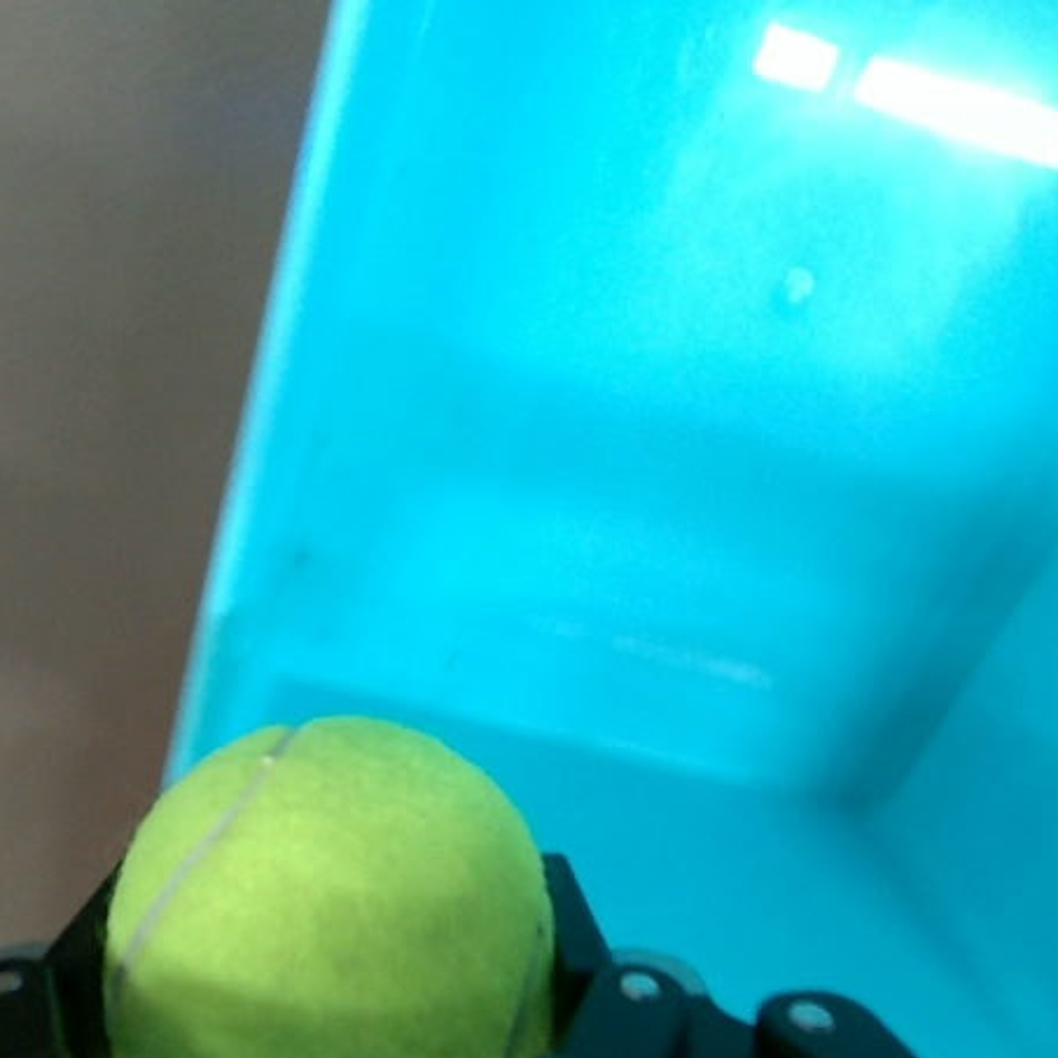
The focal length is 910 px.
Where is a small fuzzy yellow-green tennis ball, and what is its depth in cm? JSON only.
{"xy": [330, 933], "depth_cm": 10.8}
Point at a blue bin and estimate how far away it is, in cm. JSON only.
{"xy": [694, 468], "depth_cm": 25.9}
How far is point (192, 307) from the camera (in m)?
0.235
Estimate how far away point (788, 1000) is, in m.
0.108
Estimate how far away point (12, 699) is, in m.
0.289
